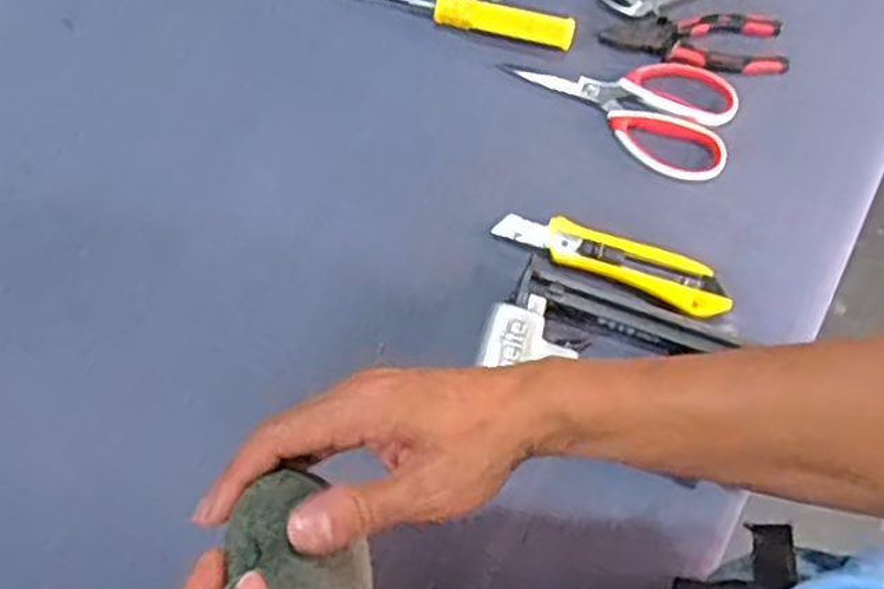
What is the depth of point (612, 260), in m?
0.616
